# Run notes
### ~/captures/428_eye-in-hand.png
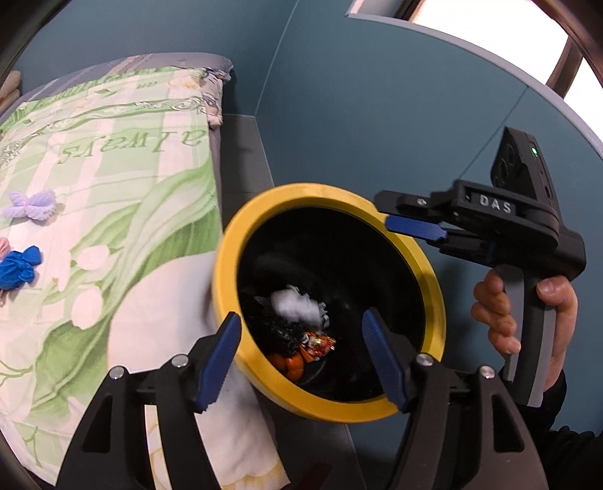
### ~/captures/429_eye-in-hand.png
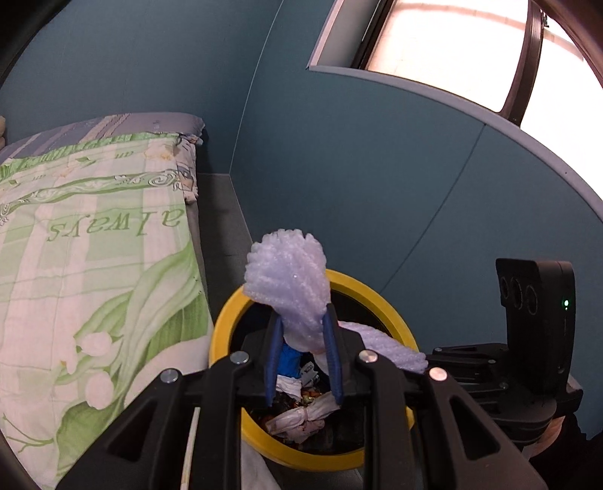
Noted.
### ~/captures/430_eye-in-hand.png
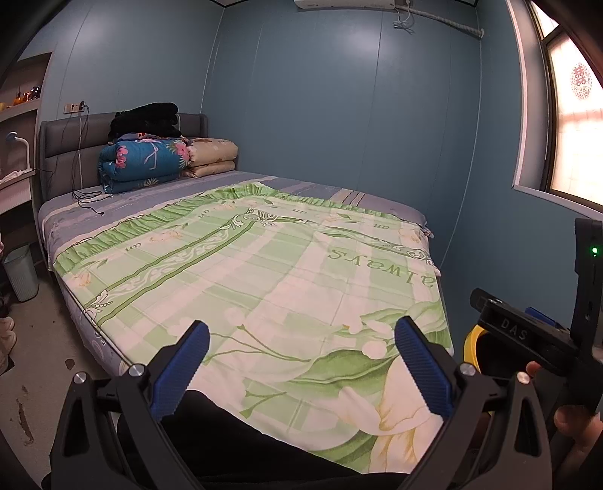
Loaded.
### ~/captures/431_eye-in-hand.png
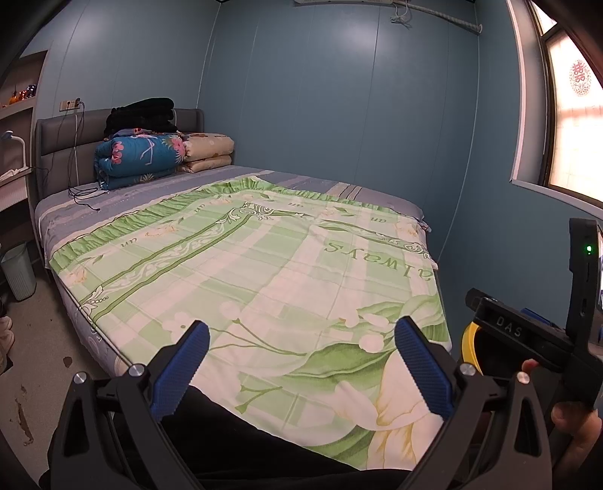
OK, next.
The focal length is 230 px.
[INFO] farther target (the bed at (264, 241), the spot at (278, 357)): The bed at (264, 241).
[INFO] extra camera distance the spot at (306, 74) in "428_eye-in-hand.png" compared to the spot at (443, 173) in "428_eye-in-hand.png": 42.2 cm.
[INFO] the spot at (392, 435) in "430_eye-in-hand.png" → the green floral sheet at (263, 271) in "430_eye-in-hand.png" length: 45.6 cm.
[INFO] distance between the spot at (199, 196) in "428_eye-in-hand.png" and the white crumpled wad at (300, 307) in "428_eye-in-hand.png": 24.7 cm.
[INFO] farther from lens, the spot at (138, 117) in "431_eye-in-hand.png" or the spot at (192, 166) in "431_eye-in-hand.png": The spot at (192, 166) in "431_eye-in-hand.png".
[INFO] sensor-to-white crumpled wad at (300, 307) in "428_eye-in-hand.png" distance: 39.6 cm.
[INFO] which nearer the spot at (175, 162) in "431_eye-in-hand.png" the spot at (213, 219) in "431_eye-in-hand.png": The spot at (213, 219) in "431_eye-in-hand.png".
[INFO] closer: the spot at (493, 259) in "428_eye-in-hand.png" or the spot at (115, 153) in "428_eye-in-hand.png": The spot at (493, 259) in "428_eye-in-hand.png".
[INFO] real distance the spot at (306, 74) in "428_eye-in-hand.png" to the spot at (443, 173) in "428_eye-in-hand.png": 78.1 cm.
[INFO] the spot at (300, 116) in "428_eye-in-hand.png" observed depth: 81.8 cm.
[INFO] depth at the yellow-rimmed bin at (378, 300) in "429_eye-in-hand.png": 33.8 cm.
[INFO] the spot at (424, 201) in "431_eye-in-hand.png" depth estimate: 161.3 cm.
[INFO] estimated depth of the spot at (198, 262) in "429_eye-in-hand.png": 40.8 cm.
